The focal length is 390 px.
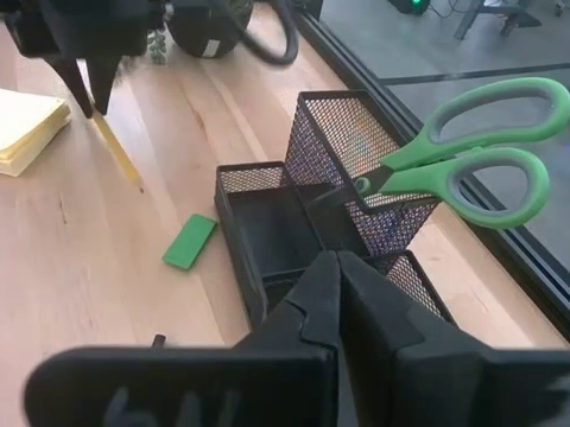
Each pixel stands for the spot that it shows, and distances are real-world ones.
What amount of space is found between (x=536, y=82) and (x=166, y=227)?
0.244m

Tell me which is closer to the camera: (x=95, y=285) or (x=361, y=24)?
(x=95, y=285)

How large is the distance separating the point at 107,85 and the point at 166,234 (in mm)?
129

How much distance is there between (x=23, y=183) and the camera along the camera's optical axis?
0.945 ft

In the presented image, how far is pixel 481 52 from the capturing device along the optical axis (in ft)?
9.303

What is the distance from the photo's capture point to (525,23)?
3463mm

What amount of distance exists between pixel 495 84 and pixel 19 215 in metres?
0.306

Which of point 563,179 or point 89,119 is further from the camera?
point 563,179

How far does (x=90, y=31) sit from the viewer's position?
0.214 m

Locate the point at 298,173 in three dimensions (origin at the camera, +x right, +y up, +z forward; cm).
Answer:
(1.0, 2.9, 28.7)

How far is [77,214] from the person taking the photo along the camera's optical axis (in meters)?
0.281

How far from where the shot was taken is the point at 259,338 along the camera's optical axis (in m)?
0.062

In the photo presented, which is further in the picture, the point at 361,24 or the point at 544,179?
the point at 361,24

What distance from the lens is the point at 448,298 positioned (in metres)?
0.292

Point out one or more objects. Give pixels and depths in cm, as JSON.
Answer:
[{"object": "green eraser", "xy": [190, 241], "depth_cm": 27.7}, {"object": "green-handled scissors", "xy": [431, 178], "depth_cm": 20.8}]

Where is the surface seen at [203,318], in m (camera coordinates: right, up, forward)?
(-0.051, -0.067, 0.248)

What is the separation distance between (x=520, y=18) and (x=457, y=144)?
4241mm

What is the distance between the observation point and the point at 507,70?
8.933 feet
